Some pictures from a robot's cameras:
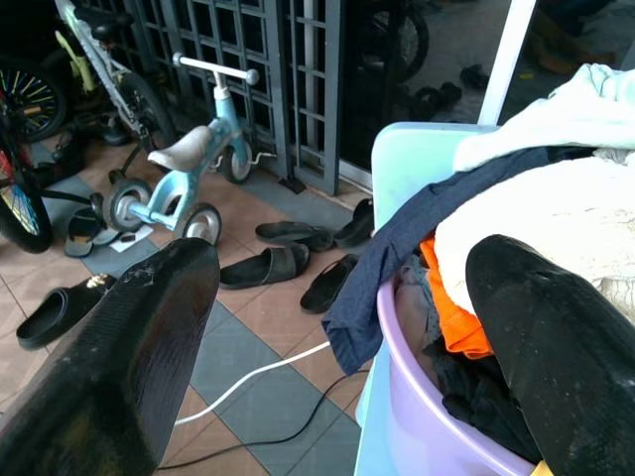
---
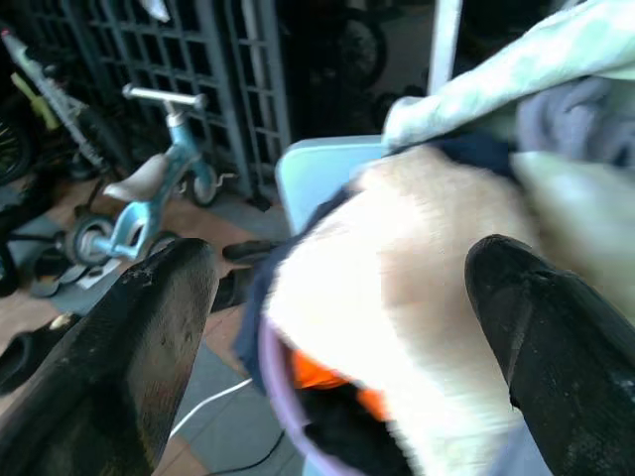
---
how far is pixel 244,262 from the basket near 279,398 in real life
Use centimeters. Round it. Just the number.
91
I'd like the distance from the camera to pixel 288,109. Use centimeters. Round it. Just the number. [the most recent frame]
112
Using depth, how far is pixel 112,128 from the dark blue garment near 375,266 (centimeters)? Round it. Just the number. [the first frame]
157
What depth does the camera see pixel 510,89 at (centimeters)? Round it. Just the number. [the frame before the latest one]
97
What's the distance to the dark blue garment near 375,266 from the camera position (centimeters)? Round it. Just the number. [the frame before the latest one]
34
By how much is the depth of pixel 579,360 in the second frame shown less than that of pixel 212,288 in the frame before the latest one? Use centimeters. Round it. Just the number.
4
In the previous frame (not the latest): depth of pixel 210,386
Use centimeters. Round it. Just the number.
91
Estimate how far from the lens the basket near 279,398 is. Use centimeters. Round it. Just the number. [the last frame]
28
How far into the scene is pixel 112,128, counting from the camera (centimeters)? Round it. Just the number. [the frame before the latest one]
157
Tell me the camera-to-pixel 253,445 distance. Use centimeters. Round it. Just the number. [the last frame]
83
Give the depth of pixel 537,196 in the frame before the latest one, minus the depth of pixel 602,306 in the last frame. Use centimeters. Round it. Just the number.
20
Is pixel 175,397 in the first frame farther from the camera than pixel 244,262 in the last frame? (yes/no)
No.
